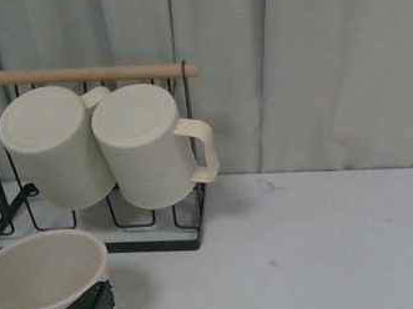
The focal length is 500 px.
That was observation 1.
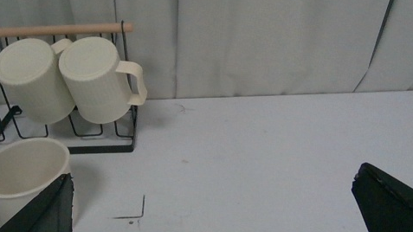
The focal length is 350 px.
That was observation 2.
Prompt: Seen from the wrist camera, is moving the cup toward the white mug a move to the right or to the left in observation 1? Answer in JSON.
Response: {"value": "left"}

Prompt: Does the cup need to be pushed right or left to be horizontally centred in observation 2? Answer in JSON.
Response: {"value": "right"}

